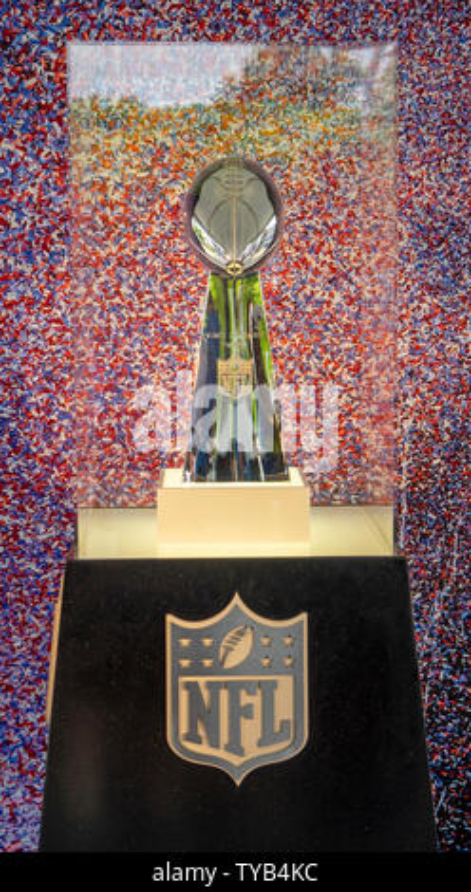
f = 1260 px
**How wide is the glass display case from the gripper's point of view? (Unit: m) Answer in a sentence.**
It measures about 0.59 metres.

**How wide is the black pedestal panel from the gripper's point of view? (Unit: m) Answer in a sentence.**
It measures about 0.58 metres.

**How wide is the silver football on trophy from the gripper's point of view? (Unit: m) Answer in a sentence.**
It measures about 0.16 metres.

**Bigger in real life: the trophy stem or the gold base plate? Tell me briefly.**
Larger one: the gold base plate.

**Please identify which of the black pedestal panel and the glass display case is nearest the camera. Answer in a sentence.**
The black pedestal panel is in front.

